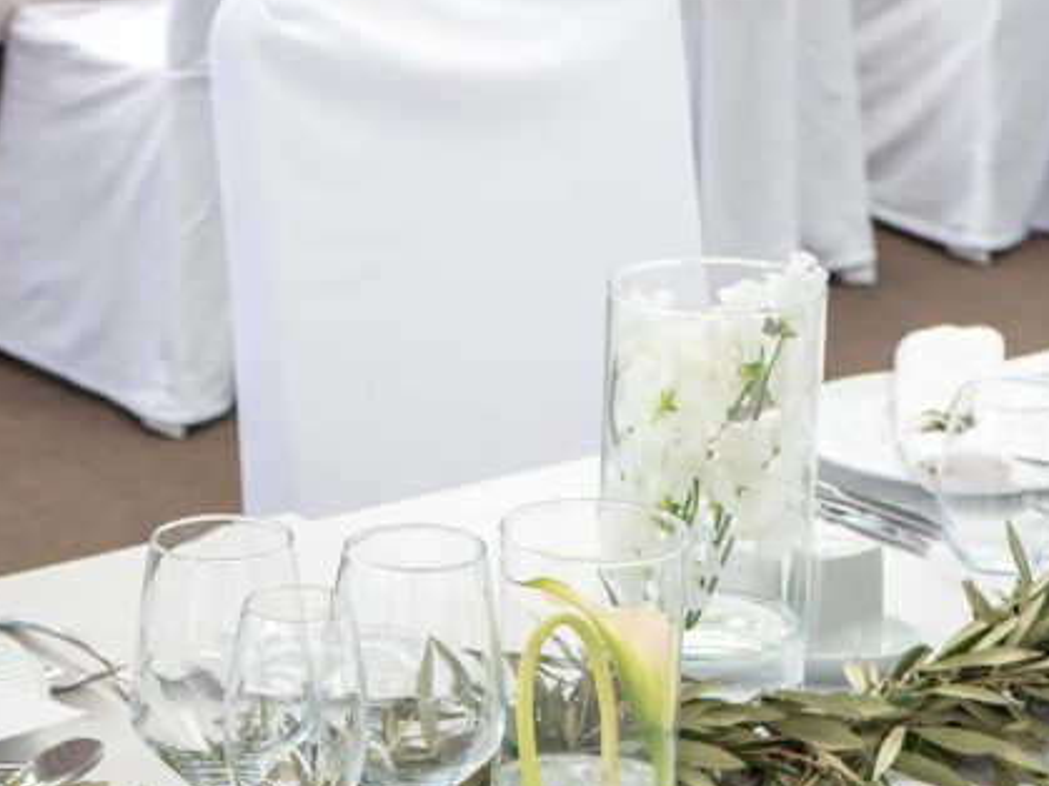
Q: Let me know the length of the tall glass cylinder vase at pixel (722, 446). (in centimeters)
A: 22.6 cm
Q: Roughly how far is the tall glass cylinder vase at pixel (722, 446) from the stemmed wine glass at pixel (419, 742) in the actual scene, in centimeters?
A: 41.0 cm
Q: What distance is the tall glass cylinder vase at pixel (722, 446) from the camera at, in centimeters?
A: 226.2 cm
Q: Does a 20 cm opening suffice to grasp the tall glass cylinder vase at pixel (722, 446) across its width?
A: yes
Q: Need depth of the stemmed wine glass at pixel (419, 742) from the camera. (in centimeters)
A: 193.7 cm
